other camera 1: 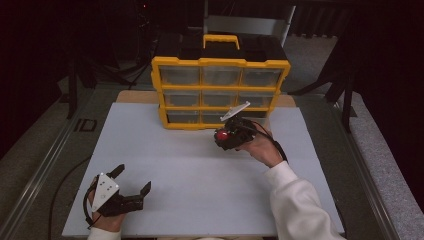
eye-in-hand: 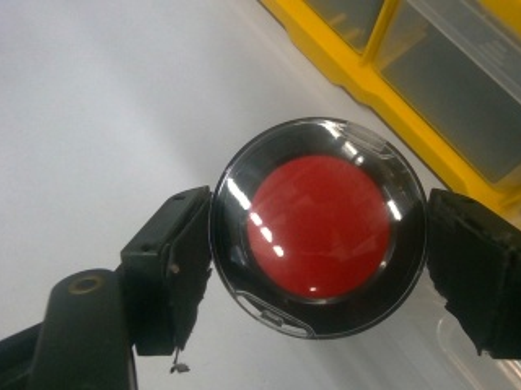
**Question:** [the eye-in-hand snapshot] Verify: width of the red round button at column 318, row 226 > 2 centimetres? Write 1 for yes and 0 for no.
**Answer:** 1

